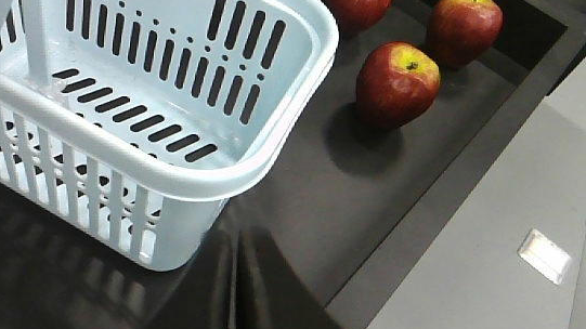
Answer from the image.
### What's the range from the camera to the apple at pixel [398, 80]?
47.1 cm

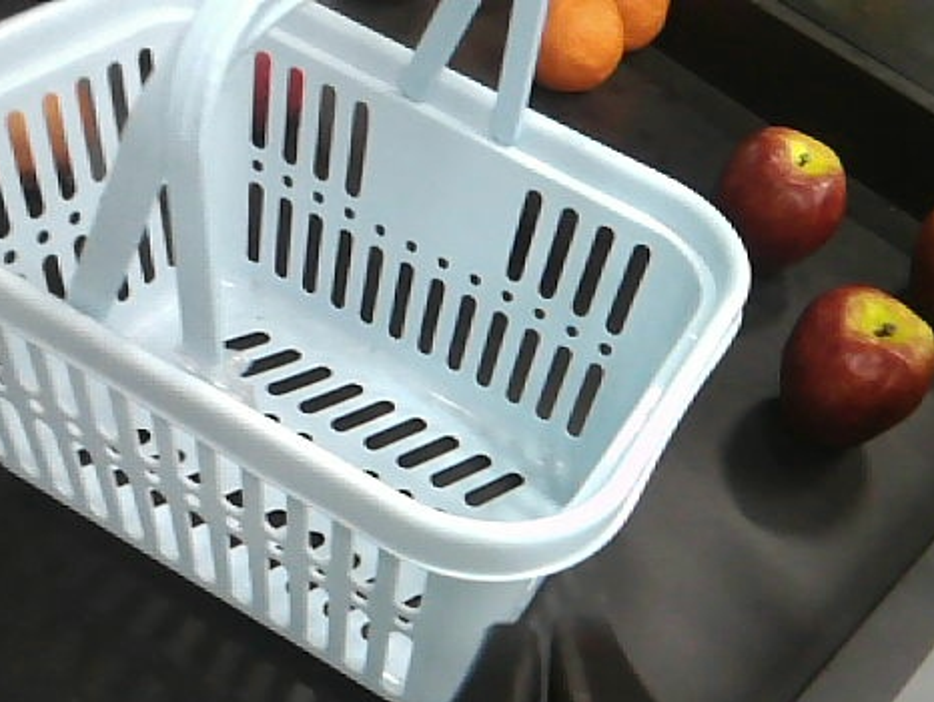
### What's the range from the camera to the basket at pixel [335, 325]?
47.9 cm

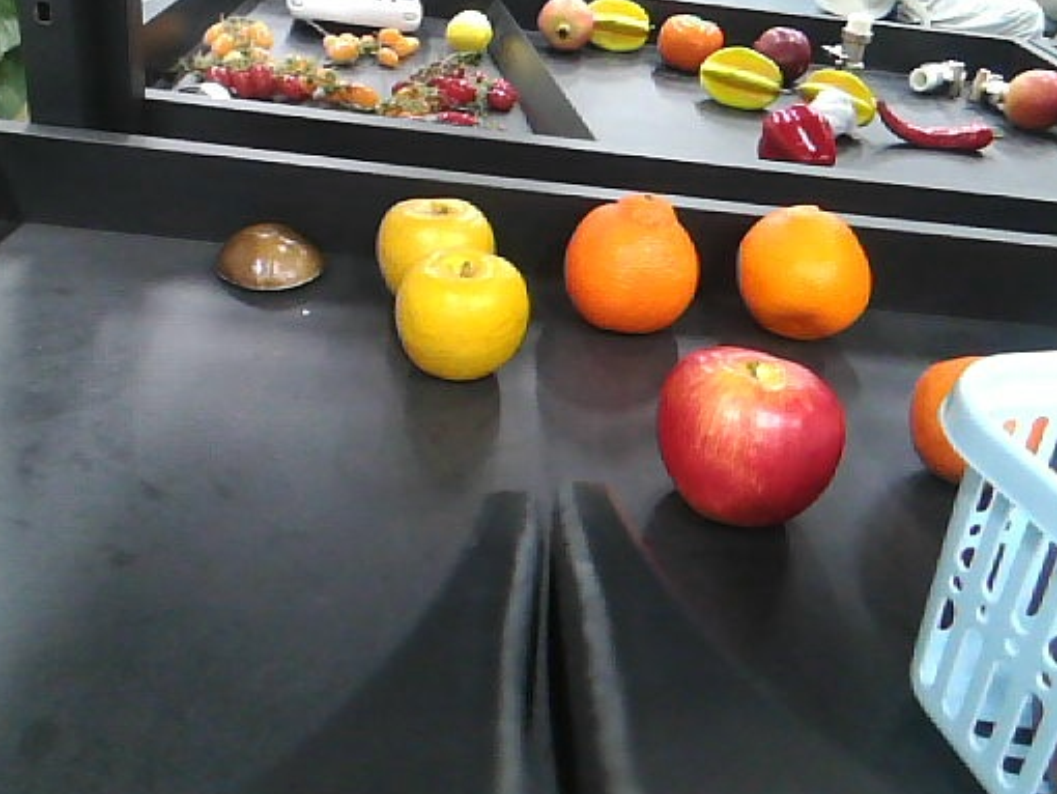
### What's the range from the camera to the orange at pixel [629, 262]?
68.7 cm

